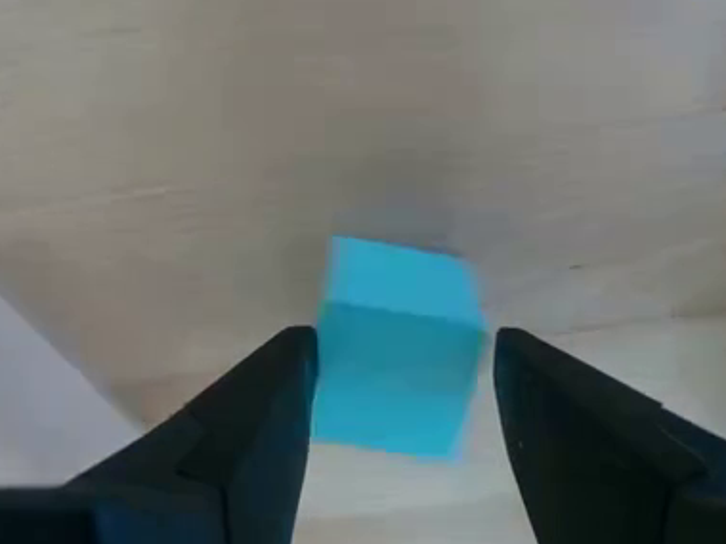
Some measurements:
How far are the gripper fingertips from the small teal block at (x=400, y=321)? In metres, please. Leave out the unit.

0.011

